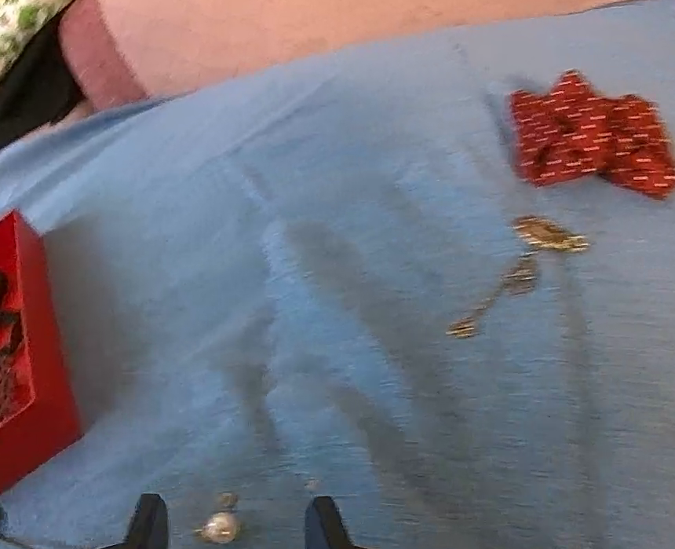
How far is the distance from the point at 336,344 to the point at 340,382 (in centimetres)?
1.9

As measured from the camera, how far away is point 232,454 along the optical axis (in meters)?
0.18

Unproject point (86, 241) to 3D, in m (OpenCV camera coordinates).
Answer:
(-0.183, -0.031, 0.324)

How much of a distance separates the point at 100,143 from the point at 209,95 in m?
0.13

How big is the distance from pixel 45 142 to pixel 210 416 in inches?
18.56

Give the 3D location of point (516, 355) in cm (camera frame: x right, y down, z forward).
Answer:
(7.0, 2.8, 17.6)

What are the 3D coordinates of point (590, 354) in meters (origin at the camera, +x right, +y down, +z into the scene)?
(0.099, 0.025, 0.166)

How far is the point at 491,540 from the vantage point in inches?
5.14

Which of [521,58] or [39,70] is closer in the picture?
[521,58]

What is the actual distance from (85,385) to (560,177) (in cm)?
26.6

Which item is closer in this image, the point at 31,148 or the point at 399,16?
the point at 399,16

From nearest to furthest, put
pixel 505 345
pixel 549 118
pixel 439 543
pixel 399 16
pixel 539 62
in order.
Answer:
1. pixel 439 543
2. pixel 505 345
3. pixel 549 118
4. pixel 539 62
5. pixel 399 16

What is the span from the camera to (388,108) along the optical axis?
0.32 m

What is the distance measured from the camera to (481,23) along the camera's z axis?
419mm

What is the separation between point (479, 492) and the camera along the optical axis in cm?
14.3

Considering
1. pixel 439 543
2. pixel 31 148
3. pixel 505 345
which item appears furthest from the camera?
pixel 31 148

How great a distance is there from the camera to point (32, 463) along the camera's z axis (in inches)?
7.51

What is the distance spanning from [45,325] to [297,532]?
7.84 inches

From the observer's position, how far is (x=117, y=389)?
0.22m

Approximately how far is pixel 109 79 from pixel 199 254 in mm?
375

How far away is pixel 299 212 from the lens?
0.876 ft

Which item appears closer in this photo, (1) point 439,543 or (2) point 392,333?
(1) point 439,543

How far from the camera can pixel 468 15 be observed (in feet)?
1.42
